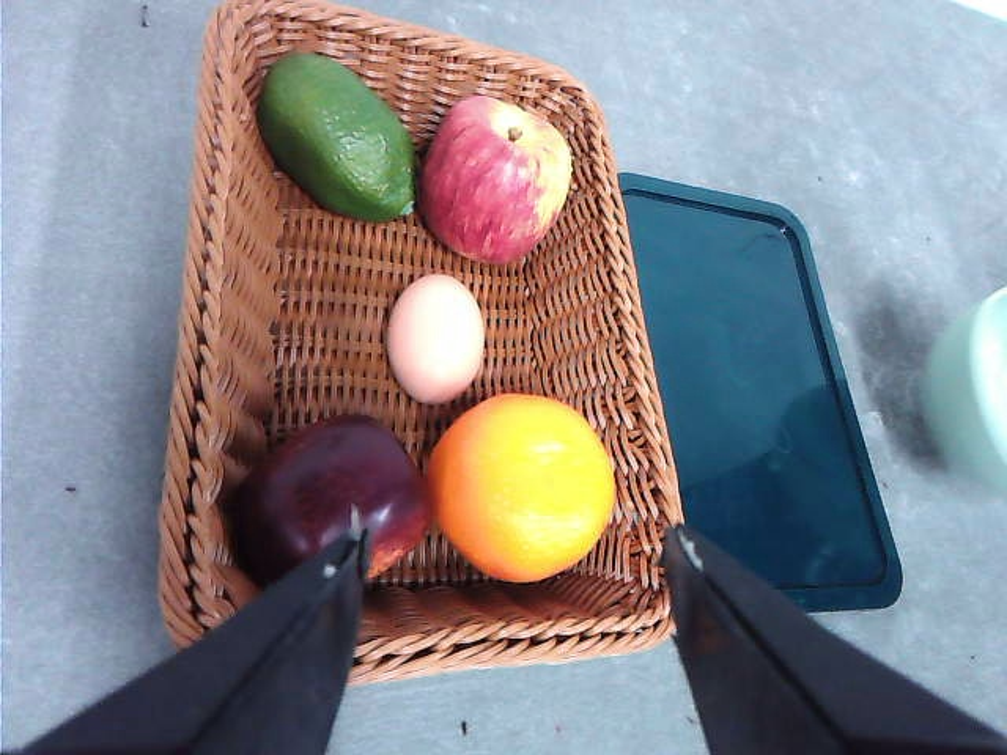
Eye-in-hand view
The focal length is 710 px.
the bowl vs the wicker basket farther:
The bowl
the red-yellow apple vs the tray farther:
The tray
the egg vs the dark red fruit farther:
The egg
required jaw opening for the egg:
4.2 centimeters
the red-yellow apple aperture needed:
6.8 centimeters
